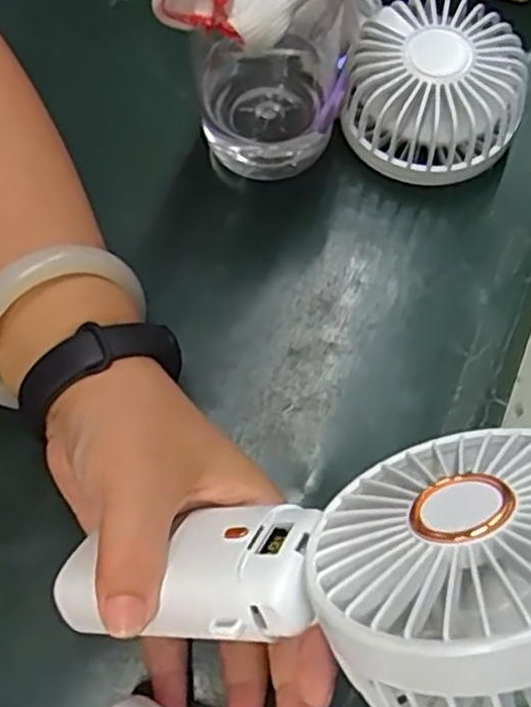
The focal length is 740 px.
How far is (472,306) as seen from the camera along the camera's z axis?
0.341m

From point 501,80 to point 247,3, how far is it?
0.139m

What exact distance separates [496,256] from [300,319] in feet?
0.323

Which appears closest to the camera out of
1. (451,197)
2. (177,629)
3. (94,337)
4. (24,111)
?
(177,629)

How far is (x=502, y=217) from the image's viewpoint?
356 millimetres

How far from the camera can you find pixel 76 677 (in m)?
0.300

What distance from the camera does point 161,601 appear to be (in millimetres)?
230

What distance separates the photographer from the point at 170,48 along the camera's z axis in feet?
1.253

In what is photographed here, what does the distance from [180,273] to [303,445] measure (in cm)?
10.2

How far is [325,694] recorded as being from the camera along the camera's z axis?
22.6 centimetres

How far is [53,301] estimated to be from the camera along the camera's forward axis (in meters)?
0.288

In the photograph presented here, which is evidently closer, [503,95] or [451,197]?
[503,95]

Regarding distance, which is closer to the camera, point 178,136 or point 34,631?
point 34,631

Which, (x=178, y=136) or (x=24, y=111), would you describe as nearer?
(x=24, y=111)

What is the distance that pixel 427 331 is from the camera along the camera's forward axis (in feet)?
1.125

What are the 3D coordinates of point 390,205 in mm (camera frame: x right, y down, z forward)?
(63, -74, 366)

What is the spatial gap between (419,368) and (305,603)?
6.02 inches

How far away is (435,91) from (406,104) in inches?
0.60

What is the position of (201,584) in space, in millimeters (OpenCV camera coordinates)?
(-19, 69, 222)

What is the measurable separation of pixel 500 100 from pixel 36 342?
0.226 meters

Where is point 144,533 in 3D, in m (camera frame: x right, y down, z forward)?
(-0.037, 0.055, 0.230)

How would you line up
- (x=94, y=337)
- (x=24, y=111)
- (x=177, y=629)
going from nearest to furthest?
(x=177, y=629) → (x=94, y=337) → (x=24, y=111)

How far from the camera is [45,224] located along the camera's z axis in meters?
0.295
